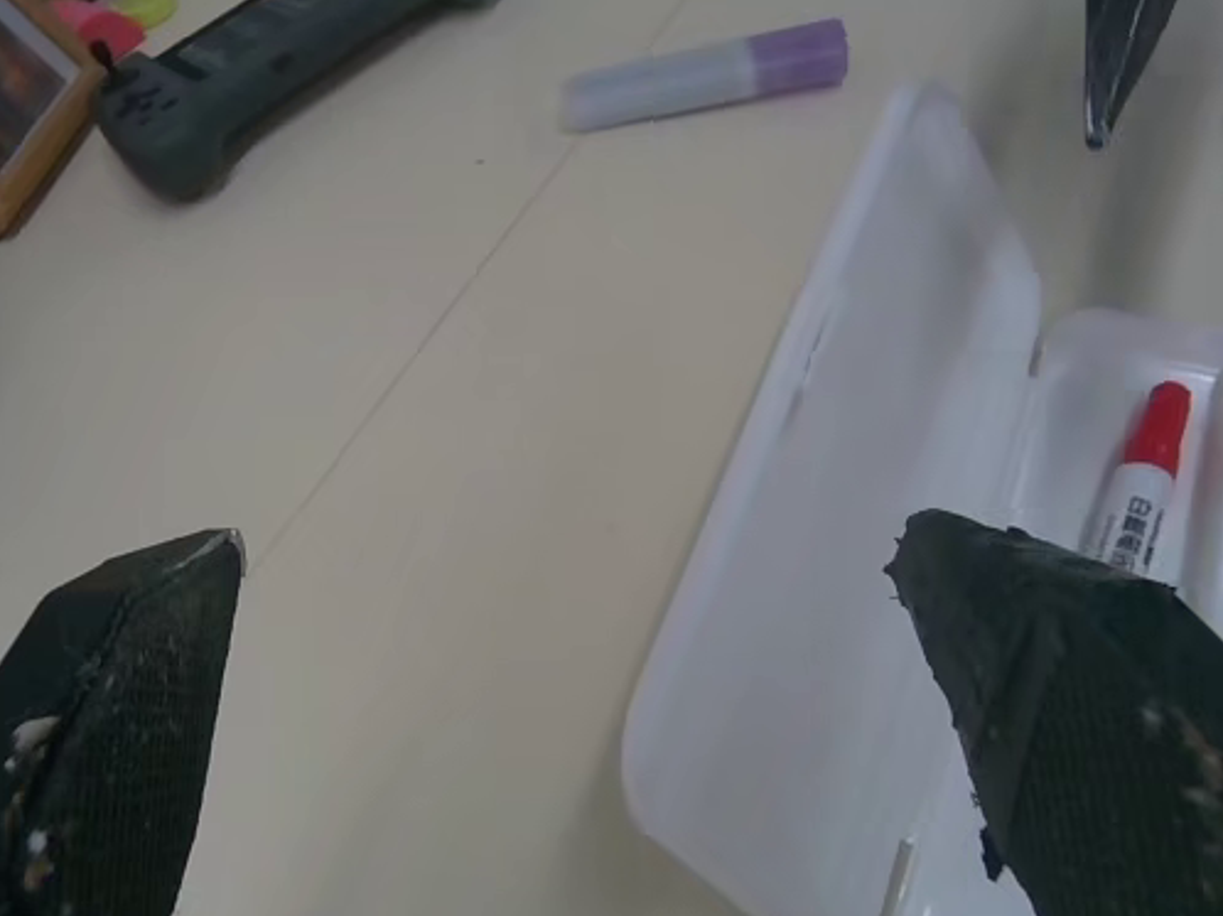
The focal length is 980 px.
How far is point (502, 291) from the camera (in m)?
0.357
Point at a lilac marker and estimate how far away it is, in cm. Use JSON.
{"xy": [706, 79], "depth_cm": 37.9}
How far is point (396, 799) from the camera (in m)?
0.258
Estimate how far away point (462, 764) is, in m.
0.260
